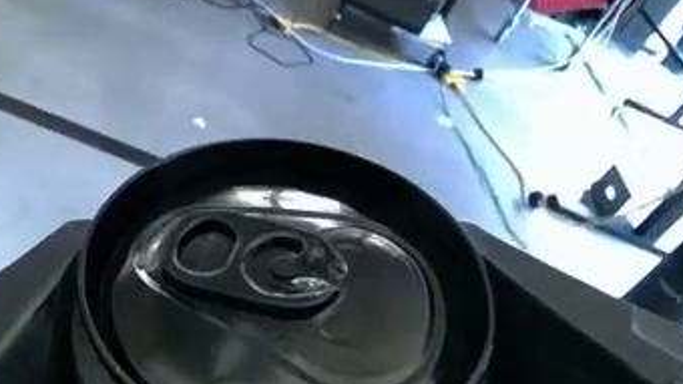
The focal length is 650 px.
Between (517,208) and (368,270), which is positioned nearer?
(368,270)

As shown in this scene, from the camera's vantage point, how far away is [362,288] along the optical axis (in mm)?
94

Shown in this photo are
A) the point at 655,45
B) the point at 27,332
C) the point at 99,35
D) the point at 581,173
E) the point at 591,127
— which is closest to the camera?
the point at 27,332

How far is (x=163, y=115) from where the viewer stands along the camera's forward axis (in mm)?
1927

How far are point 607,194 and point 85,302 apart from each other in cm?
277.1

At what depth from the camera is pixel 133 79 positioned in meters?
1.99

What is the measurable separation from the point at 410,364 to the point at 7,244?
1443 mm

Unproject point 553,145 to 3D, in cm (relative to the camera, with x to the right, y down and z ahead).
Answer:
(88.0, -20.4, 297.0)

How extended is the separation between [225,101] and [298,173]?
6.845 ft

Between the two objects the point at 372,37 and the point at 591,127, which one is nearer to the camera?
the point at 372,37

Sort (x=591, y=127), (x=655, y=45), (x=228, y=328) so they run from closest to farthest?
(x=228, y=328) → (x=591, y=127) → (x=655, y=45)

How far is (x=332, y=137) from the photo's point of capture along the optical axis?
225.2 cm

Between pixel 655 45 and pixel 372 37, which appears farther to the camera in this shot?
pixel 655 45

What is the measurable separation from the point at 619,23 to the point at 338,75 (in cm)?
210.6

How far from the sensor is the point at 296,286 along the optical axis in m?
0.09

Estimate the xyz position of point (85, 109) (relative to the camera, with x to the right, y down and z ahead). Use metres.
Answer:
(-0.736, -0.235, 1.782)

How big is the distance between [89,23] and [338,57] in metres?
1.06

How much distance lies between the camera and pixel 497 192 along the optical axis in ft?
8.07

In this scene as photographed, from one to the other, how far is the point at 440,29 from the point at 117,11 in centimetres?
151.7

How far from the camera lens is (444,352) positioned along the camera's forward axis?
91mm

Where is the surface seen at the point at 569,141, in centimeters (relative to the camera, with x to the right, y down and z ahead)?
(97.8, -22.9, 307.6)

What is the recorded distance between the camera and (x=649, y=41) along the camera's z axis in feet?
12.86

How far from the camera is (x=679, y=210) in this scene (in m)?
2.53
